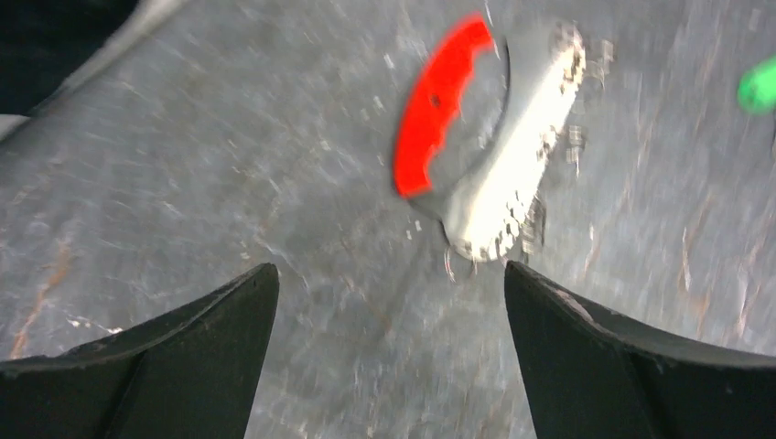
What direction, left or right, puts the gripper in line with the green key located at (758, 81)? right
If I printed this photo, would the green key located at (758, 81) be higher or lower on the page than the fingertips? higher
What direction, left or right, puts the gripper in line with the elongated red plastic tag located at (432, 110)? right
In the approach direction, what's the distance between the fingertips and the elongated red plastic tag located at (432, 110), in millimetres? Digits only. 118
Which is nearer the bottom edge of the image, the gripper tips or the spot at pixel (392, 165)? the gripper tips
